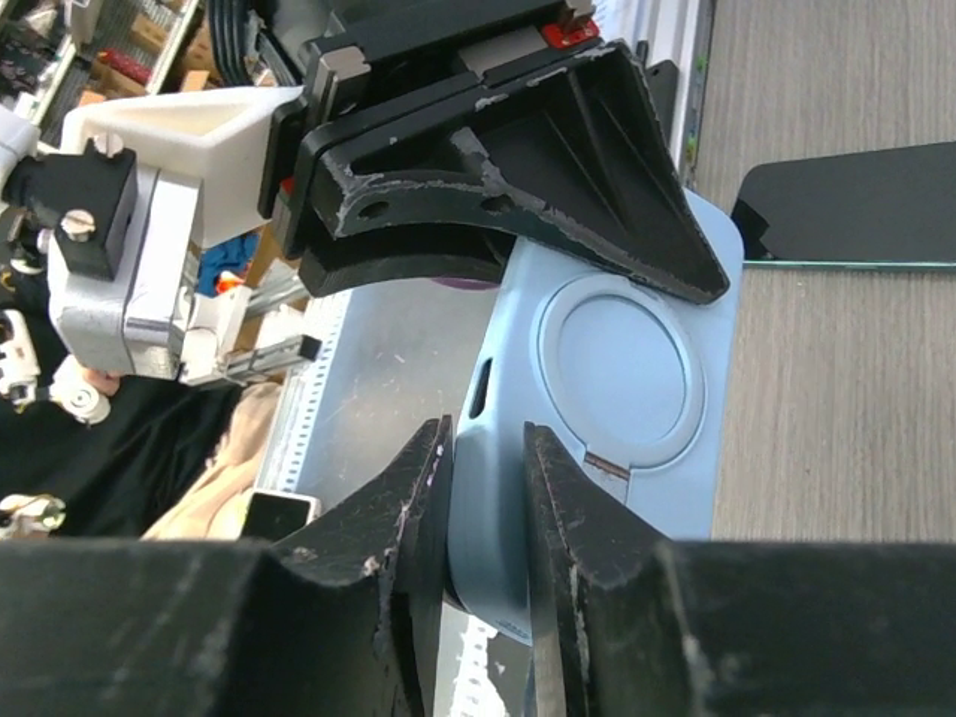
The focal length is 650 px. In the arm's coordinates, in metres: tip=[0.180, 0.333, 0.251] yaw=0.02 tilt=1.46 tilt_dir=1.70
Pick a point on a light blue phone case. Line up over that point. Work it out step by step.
Light blue phone case: at (617, 374)
Spot straight below the gripper: (487, 433)
Error right in the image ≈ 0.014 m
Error up in the image ≈ 0.025 m
Image right, in the arm's axes = (cos(yaw), sin(yaw)) = (cos(0.02), sin(0.02)) = (1.000, 0.020)
Image up, in the arm's axes = (-sin(yaw), cos(yaw)) = (-0.020, 1.000)
Move = error right × image right + error up × image up = 0.014 × (1.000, 0.020) + 0.025 × (-0.020, 1.000) = (0.013, 0.025) m
New position = tip + move = (0.180, 0.333) + (0.013, 0.025) = (0.193, 0.358) m
Distance to move = √(0.013² + 0.025²) = 0.028 m
Lined up to begin with (within 0.02 m)? 0.028 ≥ 0.02, so no
